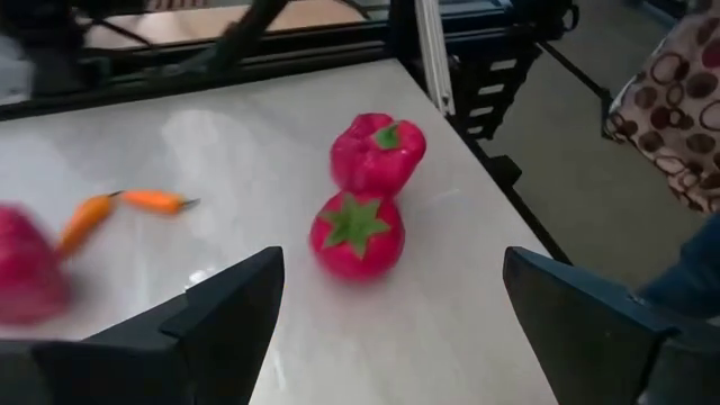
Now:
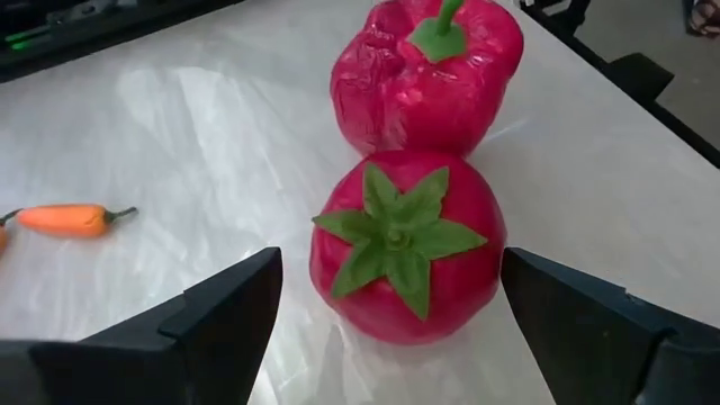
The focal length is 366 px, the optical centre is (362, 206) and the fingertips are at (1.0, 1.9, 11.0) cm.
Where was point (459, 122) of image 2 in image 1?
[390, 180]
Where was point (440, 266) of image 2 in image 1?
[371, 239]
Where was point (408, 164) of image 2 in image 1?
[364, 195]
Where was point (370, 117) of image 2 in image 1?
[348, 171]
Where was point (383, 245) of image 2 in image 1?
[347, 228]
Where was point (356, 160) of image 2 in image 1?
[335, 191]
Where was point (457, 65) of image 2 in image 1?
[392, 153]
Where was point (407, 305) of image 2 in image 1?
[355, 254]
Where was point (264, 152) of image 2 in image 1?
[282, 176]
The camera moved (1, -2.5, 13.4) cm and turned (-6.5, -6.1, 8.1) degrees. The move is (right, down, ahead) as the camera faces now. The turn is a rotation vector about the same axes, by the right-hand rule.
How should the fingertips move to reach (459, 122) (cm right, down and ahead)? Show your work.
Same point in image 1: (390, 180)
Lens distortion: small
Without the rotation = (390, 180) rotated by (6.5, 6.1, -8.1) degrees = (423, 131)
Shift in x = 423 - 459 = -36 px
Pixels from centre = 423 - 362 = 61 px
Depth = (focal length * move right - pixels from centre * move ahead) / shift = (366 * 1 - 61 * 13.4) / (-36) = (366 - 817.4) / (-36) = -451.4 / (-36) = 12.5 cm
Right of the camera = (x - centre x) * depth / focal length = (459 - 362) * 12.5 / 366 = 3.3 cm
Down from the camera = (y - centre y) * depth / focal length = (122 - 206) * 12.5 / 366 = -2.9 cm
Offset = (right, down, depth) - fingertips = (3.3, -2.9, 12.5) - (1.0, 1.9, 11.0) = (2.3, -4.8, 1.5) cm
Is that point where the fingertips would close? no
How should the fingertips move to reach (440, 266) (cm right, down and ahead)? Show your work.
Same point in image 1: (371, 239)
Lens distortion: small
Without the rotation = (371, 239) rotated by (6.5, 6.1, -8.1) degrees = (412, 193)
Shift in y = 193 - 266 = -73 px
Pixels from centre = 193 - 206 = -13 px
Depth = (focal length * move down - pixels from centre * move ahead) / shift = (366 * (-2.5) - (-13) * 13.4) / (-73) = (-915 - (-174.2)) / (-73) = -740.8 / (-73) = 10.1 cm
Right of the camera = (x - centre x) * depth / focal length = (440 - 362) * 10.1 / 366 = 2.2 cm
Down from the camera = (y - centre y) * depth / focal length = (266 - 206) * 10.1 / 366 = 1.7 cm
Offset = (right, down, depth) - fingertips = (2.2, 1.7, 10.1) - (1.0, 1.9, 11.0) = (1.2, -0.2, -0.9) cm
Is that point where the fingertips would close? yes
